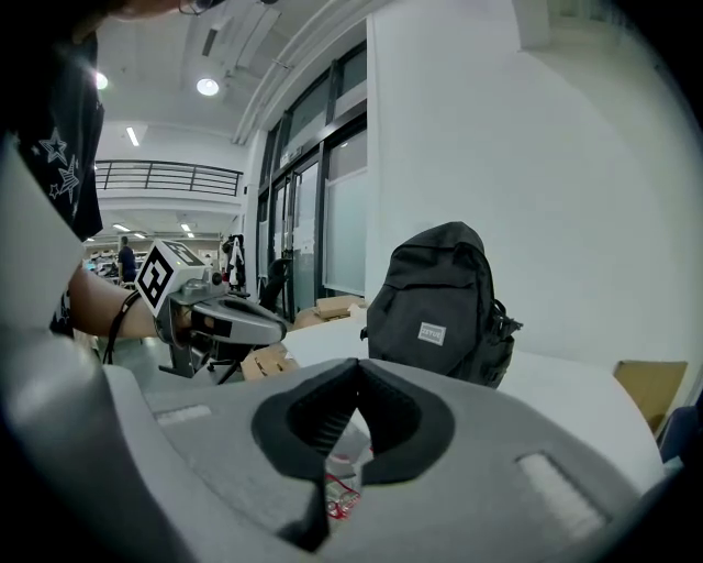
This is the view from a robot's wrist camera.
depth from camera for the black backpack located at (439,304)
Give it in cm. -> 28 cm, roughly.
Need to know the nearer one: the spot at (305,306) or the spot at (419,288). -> The spot at (419,288) is nearer.
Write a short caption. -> A gripper's view of a bag on a white table indoors.
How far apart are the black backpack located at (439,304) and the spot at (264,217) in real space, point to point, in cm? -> Straight line: 383 cm.
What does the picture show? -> A fisheye view past a gripper's black jaws shows a dark backpack on a white table, with a person's arm beside another gripper device on the left and a large indoor space behind.
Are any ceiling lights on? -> Yes, several are lit.
